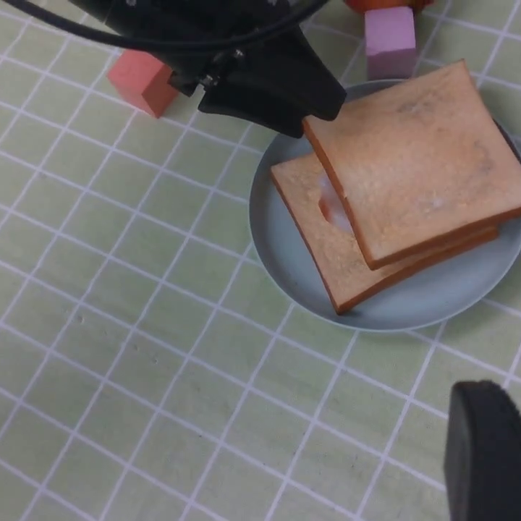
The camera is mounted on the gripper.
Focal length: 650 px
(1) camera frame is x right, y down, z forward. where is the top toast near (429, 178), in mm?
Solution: (95, -59, 412)
